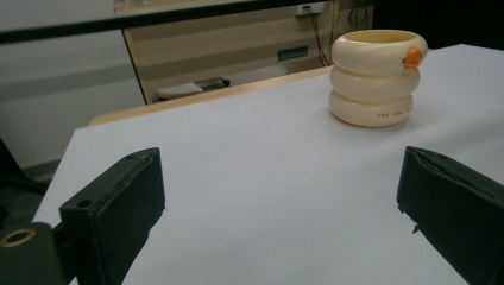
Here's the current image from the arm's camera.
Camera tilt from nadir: 58°
